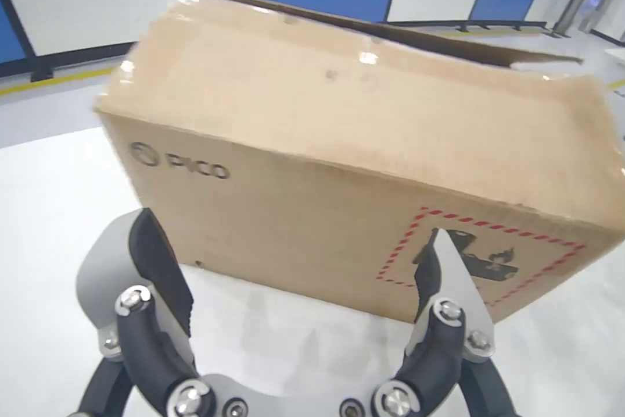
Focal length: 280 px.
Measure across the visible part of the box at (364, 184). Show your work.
True size ~ 23.6 cm
Edge pixels: (342, 305), (393, 27)
Apparent size = sqrt((393 - 342)**2 + (305 - 27)**2) = 283 px
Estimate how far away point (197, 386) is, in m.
0.06
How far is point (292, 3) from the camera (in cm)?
217.8
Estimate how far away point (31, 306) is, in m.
0.24
